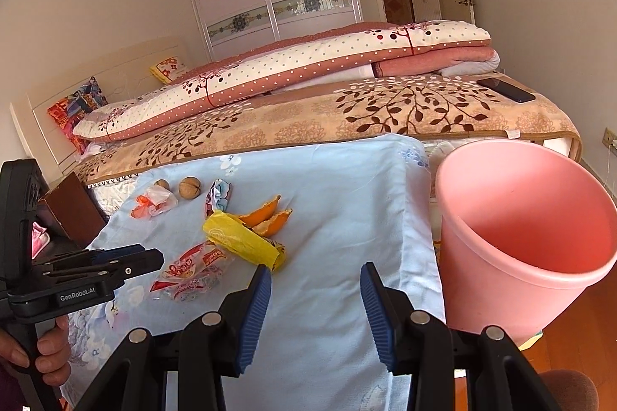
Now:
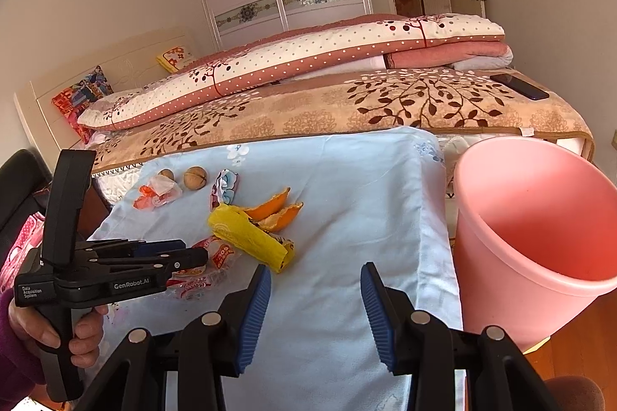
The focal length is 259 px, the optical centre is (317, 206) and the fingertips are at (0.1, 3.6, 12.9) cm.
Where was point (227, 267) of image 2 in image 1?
[220, 270]
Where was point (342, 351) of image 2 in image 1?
[329, 347]
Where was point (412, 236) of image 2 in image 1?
[396, 237]
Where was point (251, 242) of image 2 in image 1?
[245, 246]
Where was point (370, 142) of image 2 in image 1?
[357, 150]
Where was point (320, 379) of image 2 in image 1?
[308, 374]
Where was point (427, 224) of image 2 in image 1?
[410, 226]
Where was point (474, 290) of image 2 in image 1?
[458, 288]
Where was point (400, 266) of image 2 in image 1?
[382, 265]
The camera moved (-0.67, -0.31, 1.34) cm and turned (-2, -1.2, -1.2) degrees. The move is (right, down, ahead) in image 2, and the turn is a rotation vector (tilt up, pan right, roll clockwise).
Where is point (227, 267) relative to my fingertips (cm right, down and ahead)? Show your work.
Match in image 1: (220, 270)
Lens distortion: small
Without the rotation = (220, 270) rotated by (2, 1.2, 1.2) degrees = (226, 258)
Disparity in y = 258 - 267 = -9 px, too small to triangulate
Depth by eye ≈ 22.8 cm
Right of the camera ≈ -8.4 cm
Down from the camera ≈ 5.8 cm
From the fingertips = (right, down, depth) - fingertips = (-8.4, 5.8, 22.8) - (0.1, 3.6, 12.9) = (-8.5, 2.2, 9.9) cm
Would closing now pinch that exact spot? no
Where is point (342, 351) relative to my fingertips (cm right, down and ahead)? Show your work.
Match in image 1: (329, 347)
Lens distortion: too large to triangulate
Depth by eye ≈ 15.1 cm
Right of the camera ≈ 1.7 cm
Down from the camera ≈ 9.6 cm
From the fingertips = (right, down, depth) - fingertips = (1.7, 9.6, 15.1) - (0.1, 3.6, 12.9) = (1.6, 6.0, 2.2) cm
Would closing now pinch that exact spot? no
